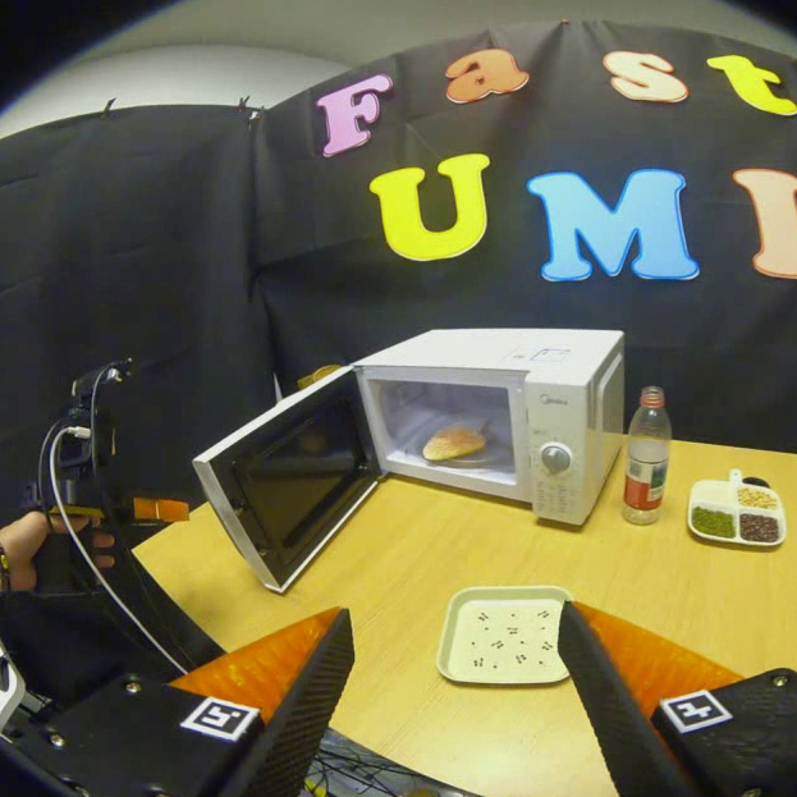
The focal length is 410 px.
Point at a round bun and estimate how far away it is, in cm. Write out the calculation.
Pixel: (454, 443)
Opposite edges: (422, 449), (484, 436)
Apparent size = sqrt((484 - 422)**2 + (449 - 436)**2) = 63 px
Actual size ~ 11.5 cm
Distance from the camera = focal length * actual size / apparent size = 410 * 11.5 / 63 = 74.8 cm
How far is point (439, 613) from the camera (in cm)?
46.1
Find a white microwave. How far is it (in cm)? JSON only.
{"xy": [569, 398], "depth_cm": 46.7}
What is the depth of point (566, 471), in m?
0.521
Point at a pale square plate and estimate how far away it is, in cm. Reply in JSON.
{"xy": [505, 635], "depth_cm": 41.0}
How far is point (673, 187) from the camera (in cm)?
54.2
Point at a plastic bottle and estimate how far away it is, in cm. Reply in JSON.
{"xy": [647, 456], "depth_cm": 49.5}
